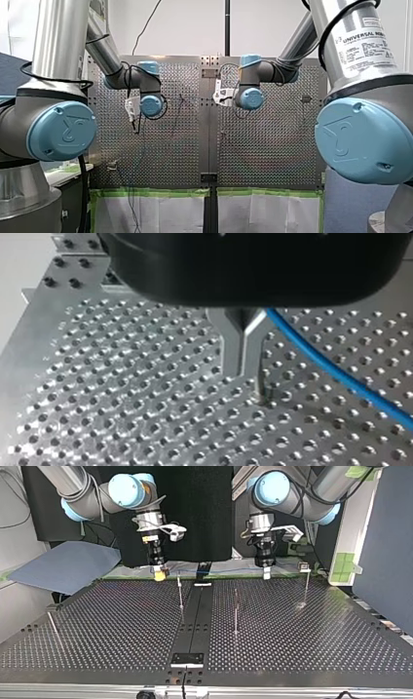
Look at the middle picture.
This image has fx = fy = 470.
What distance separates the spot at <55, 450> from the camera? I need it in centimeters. The camera is 37.8 cm from the spot at <55, 450>.
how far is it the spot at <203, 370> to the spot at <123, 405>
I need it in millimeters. The distance is about 74 mm.
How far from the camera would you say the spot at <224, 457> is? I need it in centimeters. I'd say 35.3 cm.
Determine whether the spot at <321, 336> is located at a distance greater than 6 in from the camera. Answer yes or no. yes
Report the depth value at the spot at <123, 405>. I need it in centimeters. The depth is 39.3 cm.
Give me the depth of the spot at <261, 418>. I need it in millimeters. Depth: 370 mm.
